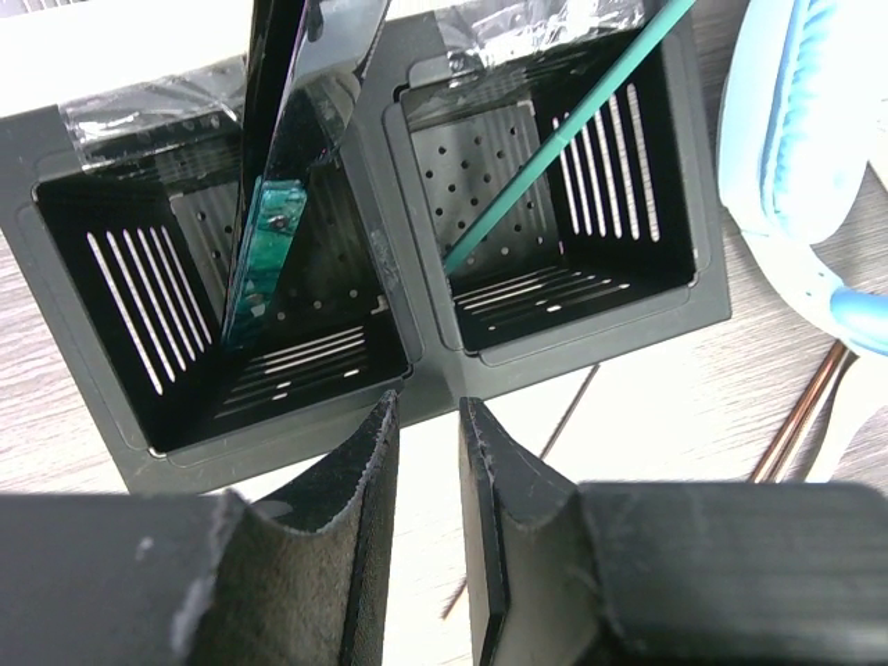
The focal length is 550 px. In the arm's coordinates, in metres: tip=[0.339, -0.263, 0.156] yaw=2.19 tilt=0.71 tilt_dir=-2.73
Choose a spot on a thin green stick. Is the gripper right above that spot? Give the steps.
Thin green stick: at (534, 169)
Spot straight below the gripper: (428, 393)
Gap right in the picture: about 0.043 m
Gap up in the picture: about 0.067 m
Picture right, in the arm's axes = (cos(yaw), sin(yaw)) = (cos(2.19), sin(2.19)) = (-0.580, 0.814)
Picture up, in the arm's axes = (-sin(yaw), cos(yaw)) = (-0.814, -0.580)
Move = gap right * picture right + gap up * picture up = 0.043 * (-0.580, 0.814) + 0.067 * (-0.814, -0.580) = (-0.079, -0.004) m
Goal = tip + move = (0.339, -0.263) + (-0.079, -0.004) = (0.260, -0.267) m
Distance to move = sqrt((-0.079)^2 + (-0.004)^2) = 0.079 m
Lined up (within 0.02 m)? 0.079 >= 0.02, so no
